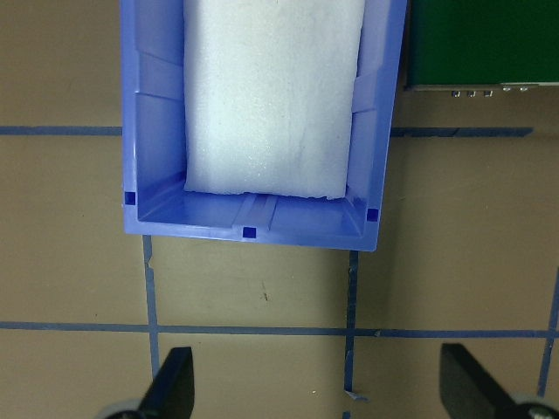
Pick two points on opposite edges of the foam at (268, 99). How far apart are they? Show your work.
Physical span ≈ 15.9 cm
Endpoints: (186, 99), (351, 99)
Span in pixels = 351 − 186 = 165 px
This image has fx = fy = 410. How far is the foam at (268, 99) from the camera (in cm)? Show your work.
Distance from the camera = focal length × physical span / span in pixels = 410 × 15.9 / 165 = 39.5 cm
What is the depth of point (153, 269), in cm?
47.4
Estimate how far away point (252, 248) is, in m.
0.465
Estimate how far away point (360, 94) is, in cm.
36.3
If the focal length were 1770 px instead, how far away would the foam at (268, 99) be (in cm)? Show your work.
Distance from the camera = focal length × physical span / span in pixels = 1770 × 15.9 / 165 = 170.6 cm
